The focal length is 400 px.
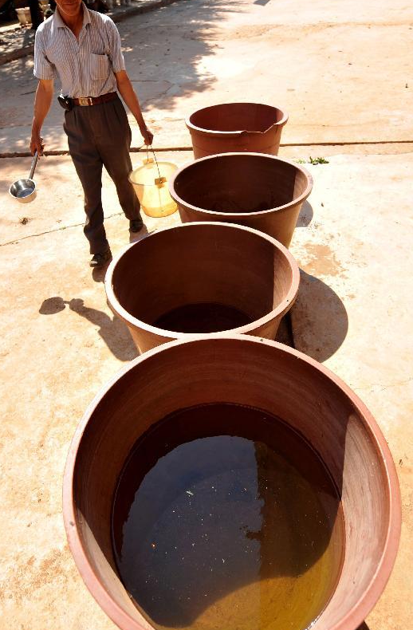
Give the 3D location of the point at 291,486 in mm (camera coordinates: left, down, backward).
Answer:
(-427, 865, -2013)

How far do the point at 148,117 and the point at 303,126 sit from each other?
2627mm

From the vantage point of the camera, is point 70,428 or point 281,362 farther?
point 70,428

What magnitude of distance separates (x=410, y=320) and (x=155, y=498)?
2.39m

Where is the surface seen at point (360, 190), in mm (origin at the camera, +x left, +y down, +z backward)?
(-1803, -1447, -4767)

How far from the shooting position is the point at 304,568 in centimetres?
173

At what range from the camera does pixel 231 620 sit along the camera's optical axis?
1.62 meters

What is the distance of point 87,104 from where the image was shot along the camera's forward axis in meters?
3.13

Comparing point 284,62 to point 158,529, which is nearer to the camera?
point 158,529

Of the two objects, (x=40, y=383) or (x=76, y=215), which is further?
(x=76, y=215)

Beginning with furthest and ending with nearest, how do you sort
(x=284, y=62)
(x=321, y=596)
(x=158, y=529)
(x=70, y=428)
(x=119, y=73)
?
(x=284, y=62), (x=119, y=73), (x=70, y=428), (x=158, y=529), (x=321, y=596)

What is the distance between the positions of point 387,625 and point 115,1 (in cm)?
2074

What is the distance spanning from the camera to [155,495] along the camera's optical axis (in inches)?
79.1

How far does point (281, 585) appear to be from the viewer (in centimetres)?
170

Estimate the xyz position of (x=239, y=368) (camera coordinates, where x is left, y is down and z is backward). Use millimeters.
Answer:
(-163, 267, -1987)

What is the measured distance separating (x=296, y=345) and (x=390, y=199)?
2607 mm

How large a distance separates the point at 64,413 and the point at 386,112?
6.71m

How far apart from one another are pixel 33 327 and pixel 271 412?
2.21 m

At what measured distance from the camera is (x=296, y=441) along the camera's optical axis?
2059mm

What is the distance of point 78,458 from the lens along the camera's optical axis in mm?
1505

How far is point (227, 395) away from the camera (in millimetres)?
2166

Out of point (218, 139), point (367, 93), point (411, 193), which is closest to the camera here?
point (218, 139)

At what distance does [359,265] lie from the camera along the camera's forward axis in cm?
376
